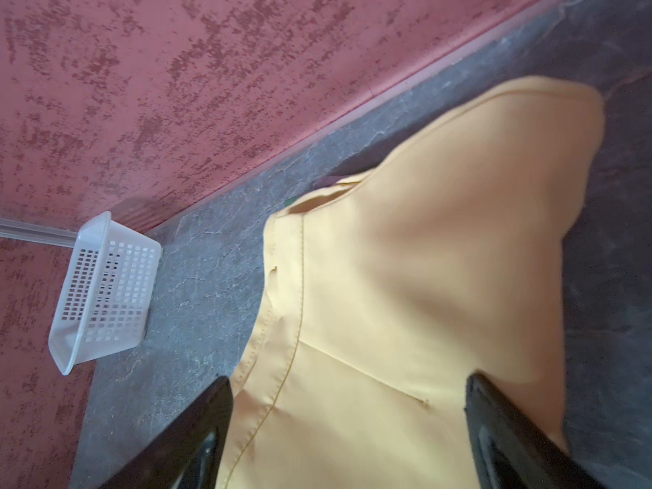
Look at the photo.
Along the optical axis, the surface at (x=110, y=282) is offset behind the surface at (x=301, y=281) by 12.6 inches.
In the real scene, the surface at (x=150, y=411) and the surface at (x=110, y=282) are separated by 8.7 inches, point to point.
The image puts the surface at (x=204, y=182) at a depth of 19.7 inches.
Measured from the camera, the surface at (x=269, y=410) sits behind the surface at (x=515, y=438) by 5.1 inches.
distance from the surface at (x=204, y=182) to the surface at (x=515, y=438) is roughly 20.7 inches
The z-distance from the camera to the surface at (x=150, y=411) is 19.2 inches.
From the viewpoint of this photo, the surface at (x=157, y=50) is 9.9 inches away.
The distance separating the surface at (x=269, y=410) and the surface at (x=301, y=281) is roughly 3.4 inches.
